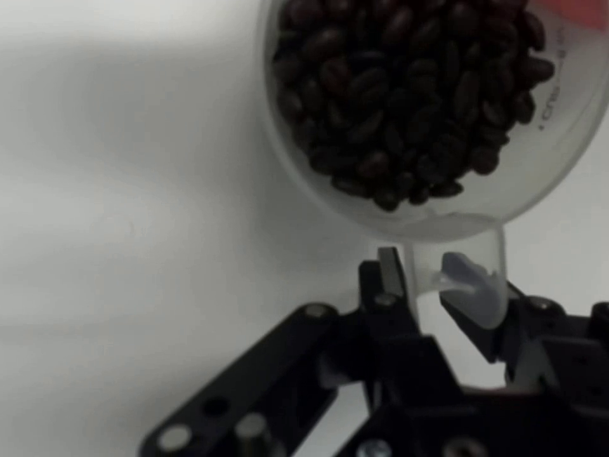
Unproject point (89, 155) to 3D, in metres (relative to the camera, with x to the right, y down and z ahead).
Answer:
(-0.078, -0.027, 0.175)

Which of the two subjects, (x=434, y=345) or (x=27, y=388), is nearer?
(x=434, y=345)

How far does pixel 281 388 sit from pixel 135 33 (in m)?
0.136

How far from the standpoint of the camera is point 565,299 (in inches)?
9.52

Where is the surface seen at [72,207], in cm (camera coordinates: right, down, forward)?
(-8.6, -0.8, 17.9)

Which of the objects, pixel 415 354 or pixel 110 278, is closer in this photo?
pixel 415 354

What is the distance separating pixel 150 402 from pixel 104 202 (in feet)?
0.292

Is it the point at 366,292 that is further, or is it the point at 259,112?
the point at 259,112

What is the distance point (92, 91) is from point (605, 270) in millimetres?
259

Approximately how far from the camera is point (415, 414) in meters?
0.080

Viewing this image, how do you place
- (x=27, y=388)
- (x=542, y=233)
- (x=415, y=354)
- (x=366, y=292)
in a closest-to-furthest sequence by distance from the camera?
(x=415, y=354)
(x=366, y=292)
(x=27, y=388)
(x=542, y=233)

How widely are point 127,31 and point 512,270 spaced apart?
0.200 meters

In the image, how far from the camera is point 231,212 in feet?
0.630

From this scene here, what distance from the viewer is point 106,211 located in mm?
182

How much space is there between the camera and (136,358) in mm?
199

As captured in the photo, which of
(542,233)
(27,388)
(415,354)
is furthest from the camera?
(542,233)

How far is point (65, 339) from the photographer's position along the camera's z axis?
0.626 feet

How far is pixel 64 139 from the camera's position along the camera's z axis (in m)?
0.172

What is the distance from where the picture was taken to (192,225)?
190mm

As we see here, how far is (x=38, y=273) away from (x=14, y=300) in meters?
0.013

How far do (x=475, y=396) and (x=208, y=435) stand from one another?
5.3cm

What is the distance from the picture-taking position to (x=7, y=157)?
0.558 feet

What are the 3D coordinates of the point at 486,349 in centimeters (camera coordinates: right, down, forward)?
(5.6, 3.7, 14.0)
